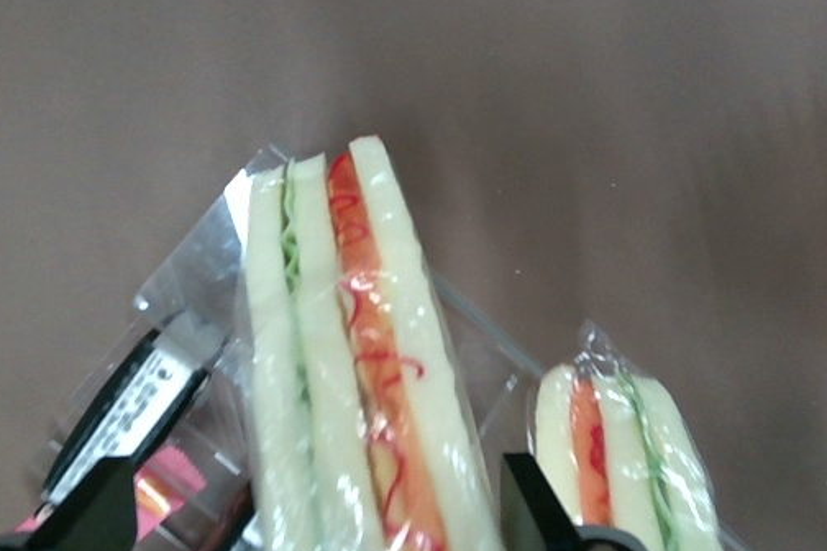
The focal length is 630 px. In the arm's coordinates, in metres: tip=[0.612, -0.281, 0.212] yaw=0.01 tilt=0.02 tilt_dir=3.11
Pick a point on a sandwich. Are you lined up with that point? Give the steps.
Sandwich: pixel (363, 415)
Going straight down, the gripper lands at: (323, 460)
Offset right in the image ≈ 0.010 m
Offset up in the image ≈ 0.013 m
Image right, in the arm's axes = (cos(yaw), sin(yaw)) = (cos(0.01), sin(0.01)) = (1.000, 0.010)
Image up, in the arm's axes = (-sin(yaw), cos(yaw)) = (-0.010, 1.000)
Move = offset right * image right + offset up * image up = 0.010 * (1.000, 0.010) + 0.013 * (-0.010, 1.000) = (0.010, 0.013) m
Target = tip + move = (0.612, -0.281) + (0.010, 0.013) = (0.622, -0.268) m
Length of the move = sqrt(0.010^2 + 0.013^2) = 0.016 m
Lined up (within 0.02 m)? 0.016 < 0.02, so yes
